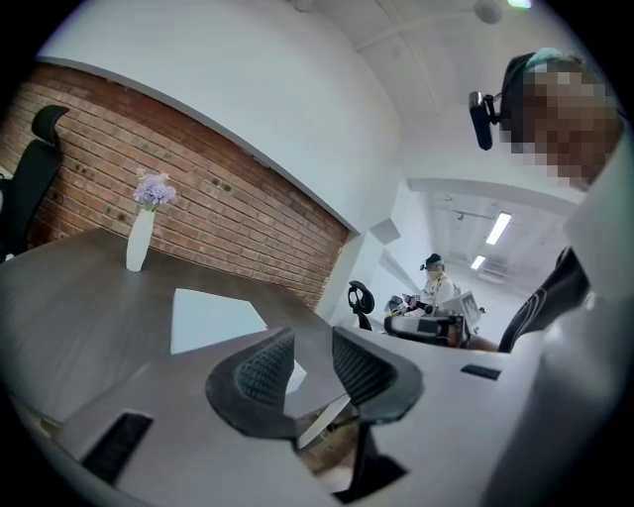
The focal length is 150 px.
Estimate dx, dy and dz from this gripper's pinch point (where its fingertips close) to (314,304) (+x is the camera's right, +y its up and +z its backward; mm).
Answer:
(-36, -437, -1276)

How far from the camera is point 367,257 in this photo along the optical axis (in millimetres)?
1389

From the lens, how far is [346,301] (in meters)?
1.314

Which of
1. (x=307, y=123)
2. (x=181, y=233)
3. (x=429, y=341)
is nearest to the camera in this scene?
(x=429, y=341)

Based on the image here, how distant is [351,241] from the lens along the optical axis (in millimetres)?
1397

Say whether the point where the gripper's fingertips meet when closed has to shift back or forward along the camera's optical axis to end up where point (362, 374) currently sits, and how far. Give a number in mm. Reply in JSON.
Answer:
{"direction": "back", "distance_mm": 37}

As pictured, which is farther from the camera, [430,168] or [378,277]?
[378,277]

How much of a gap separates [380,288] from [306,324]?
2024mm

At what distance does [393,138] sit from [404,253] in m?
1.666

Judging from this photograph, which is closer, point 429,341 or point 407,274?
point 429,341

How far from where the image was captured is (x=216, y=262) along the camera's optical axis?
770mm

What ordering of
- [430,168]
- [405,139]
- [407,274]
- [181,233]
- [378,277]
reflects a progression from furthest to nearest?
[407,274] > [378,277] > [405,139] > [430,168] > [181,233]

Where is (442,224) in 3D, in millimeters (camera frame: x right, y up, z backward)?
(3123, 733, -3068)

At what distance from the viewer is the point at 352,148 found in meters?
1.046

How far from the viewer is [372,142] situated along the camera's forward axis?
1.192 m

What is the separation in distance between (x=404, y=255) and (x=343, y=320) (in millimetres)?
1557

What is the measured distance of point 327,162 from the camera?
93.5 centimetres

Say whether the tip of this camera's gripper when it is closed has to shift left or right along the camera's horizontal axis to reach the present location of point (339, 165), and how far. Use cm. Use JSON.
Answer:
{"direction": "right", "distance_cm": 15.3}

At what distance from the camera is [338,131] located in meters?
0.924

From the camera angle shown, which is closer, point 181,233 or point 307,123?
point 181,233

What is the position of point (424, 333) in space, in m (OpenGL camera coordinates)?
(0.156, -0.117, -0.175)

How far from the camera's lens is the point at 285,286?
112.5 cm

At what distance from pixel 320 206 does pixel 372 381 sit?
3.856 ft

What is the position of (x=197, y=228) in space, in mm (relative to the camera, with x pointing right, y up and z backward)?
(-638, 135, -666)

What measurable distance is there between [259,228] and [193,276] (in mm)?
469

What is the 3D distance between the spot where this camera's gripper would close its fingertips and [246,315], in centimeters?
39.6

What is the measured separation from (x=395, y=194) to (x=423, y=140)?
0.905 m
